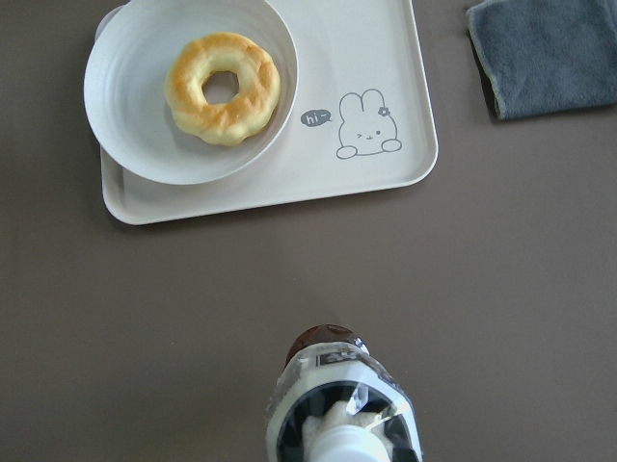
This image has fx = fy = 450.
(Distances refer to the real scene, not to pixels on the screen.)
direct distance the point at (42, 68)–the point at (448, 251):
43.7 centimeters
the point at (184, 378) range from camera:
39.2 centimeters
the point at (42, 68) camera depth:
45.0 centimeters
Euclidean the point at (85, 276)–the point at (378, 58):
34.2 centimeters
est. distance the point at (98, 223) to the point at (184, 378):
16.5 centimeters
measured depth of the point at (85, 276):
41.3 centimeters
